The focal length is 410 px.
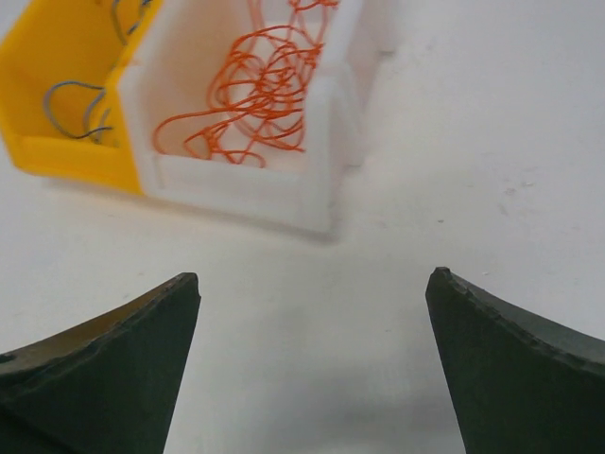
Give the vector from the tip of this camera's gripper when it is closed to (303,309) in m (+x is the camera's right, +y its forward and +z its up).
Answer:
(-0.003, 0.076, -0.026)

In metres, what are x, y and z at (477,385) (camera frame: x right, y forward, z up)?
(0.045, 0.103, -0.041)

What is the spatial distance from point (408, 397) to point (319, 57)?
168 millimetres

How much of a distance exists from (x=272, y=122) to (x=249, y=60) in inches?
2.25

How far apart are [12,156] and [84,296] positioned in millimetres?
116

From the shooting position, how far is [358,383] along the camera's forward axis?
20.1 cm

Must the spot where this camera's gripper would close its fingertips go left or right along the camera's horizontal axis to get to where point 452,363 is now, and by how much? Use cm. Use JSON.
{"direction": "right", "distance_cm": 4.2}

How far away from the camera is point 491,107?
0.794 ft

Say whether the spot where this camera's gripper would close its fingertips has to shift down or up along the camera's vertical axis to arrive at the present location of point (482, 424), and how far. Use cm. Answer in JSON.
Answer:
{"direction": "down", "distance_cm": 3.1}

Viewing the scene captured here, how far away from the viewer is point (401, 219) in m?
0.23

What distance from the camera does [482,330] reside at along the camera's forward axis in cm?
10.0

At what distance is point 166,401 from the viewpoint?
0.387ft

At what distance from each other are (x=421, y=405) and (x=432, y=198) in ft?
0.36

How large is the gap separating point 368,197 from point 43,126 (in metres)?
0.24

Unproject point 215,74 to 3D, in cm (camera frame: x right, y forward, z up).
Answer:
(-5.9, 27.9, 10.3)

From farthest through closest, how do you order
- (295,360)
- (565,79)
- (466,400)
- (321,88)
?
1. (565,79)
2. (295,360)
3. (321,88)
4. (466,400)

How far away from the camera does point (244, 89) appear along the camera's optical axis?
29.3 cm

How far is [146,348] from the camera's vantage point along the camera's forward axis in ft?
0.35

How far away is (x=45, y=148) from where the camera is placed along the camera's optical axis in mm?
281

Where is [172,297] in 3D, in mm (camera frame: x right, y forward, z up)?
(-39, 124, -21)

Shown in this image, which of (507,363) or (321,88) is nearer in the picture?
(507,363)

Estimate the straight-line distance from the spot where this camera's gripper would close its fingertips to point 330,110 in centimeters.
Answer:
8.3

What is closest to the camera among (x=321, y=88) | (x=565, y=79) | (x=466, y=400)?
(x=466, y=400)

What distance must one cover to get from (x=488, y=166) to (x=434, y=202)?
0.04 metres

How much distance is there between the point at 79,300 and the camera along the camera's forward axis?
0.27 m

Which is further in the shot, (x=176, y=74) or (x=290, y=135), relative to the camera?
(x=290, y=135)

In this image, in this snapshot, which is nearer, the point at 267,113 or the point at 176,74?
the point at 176,74
